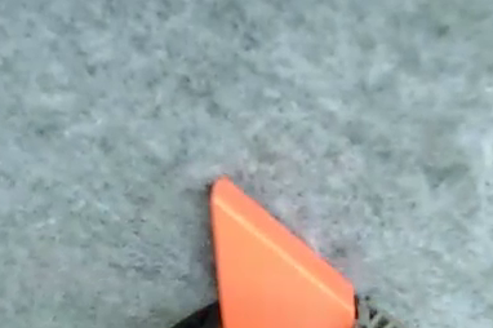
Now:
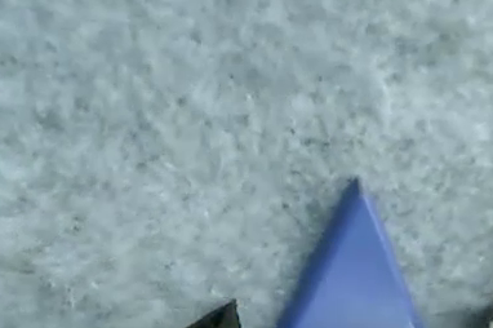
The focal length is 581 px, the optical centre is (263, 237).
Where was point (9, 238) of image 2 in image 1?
out of view
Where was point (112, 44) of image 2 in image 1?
out of view
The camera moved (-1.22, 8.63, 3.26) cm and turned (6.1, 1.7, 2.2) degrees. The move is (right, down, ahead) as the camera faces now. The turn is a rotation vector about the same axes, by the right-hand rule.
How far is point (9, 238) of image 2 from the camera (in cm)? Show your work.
In image 1: out of view, so can't triangulate
Depth by eye ≈ 11.7 cm
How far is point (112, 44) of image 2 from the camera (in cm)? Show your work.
In image 1: out of view, so can't triangulate
Depth by eye ≈ 9.9 cm
